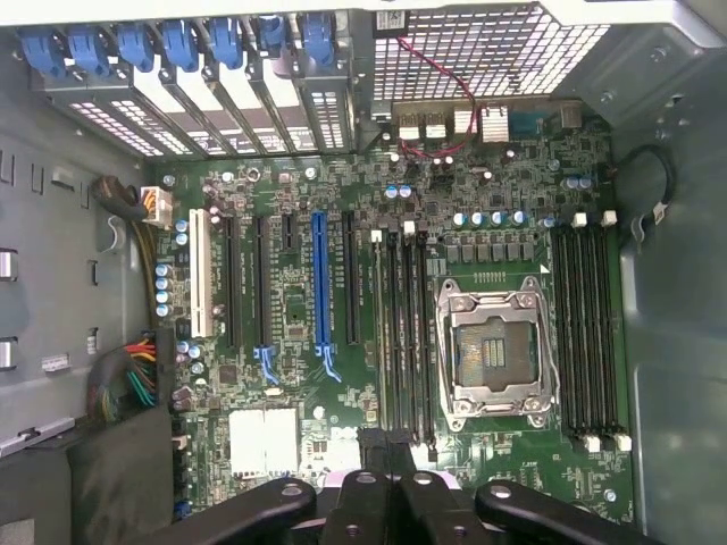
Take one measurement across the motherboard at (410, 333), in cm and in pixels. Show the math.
Real span ≈ 30.3 cm
Edges: (178, 349), (621, 319)
Apparent span = √((621 - 178)² + (349 - 319)²) = 444 px
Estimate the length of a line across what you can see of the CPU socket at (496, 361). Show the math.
Real span ≈ 8.2 cm
Edges: (494, 292), (499, 415)
Apparent span = √((499 - 494)² + (415 - 292)²) = 123 px
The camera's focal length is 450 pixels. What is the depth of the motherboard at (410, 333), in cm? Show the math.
Distance from the camera = focal length · real span / apparent span = 450 · 30.3 / 444 = 30.7 cm
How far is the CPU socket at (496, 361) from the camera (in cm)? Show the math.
Distance from the camera = focal length · real span / apparent span = 450 · 8.2 / 123 = 30.0 cm
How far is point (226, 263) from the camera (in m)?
0.30
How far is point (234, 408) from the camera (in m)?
0.30
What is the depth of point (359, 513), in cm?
8.4
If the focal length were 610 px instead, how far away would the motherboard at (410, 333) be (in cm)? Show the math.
Distance from the camera = focal length · real span / apparent span = 610 · 30.3 / 444 = 41.6 cm
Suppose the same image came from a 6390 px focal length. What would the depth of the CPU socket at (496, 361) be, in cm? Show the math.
Distance from the camera = focal length · real span / apparent span = 6390 · 8.2 / 123 = 426.0 cm
